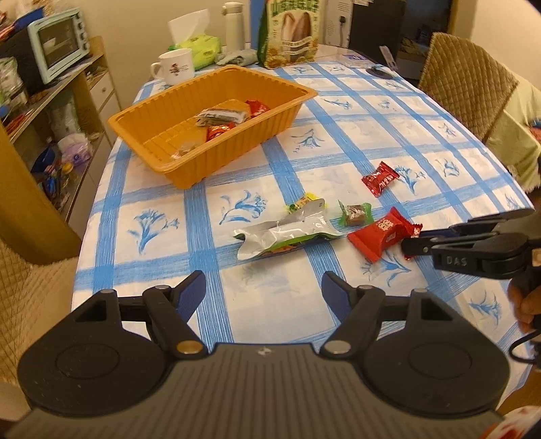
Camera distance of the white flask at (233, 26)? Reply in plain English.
It's about 66.0 centimetres away.
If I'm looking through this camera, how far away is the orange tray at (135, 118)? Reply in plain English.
Its depth is about 35.7 centimetres.
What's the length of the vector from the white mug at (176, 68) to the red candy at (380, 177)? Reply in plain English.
51.1 centimetres or so.
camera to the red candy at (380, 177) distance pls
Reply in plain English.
Estimated at 30.5 centimetres.
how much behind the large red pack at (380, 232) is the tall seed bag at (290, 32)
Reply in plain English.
30.2 centimetres.
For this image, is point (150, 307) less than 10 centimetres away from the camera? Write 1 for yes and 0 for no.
1
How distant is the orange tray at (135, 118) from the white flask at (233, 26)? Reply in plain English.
approx 56.1 centimetres
